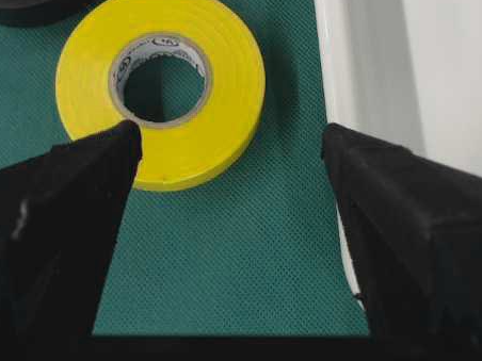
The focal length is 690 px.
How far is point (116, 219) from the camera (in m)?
0.14
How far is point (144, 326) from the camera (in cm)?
23.7
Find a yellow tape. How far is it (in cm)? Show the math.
Position in the image: (147, 22)
Opposite edges: (82, 21), (245, 146)
Span in pixels = √((245 − 82)² + (146 − 21)²) = 205 px
True span ≈ 7.4 cm
Distance from the camera = focal length × true span ÷ span in pixels = 690 × 7.4 ÷ 205 = 24.9 cm
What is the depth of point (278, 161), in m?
0.25
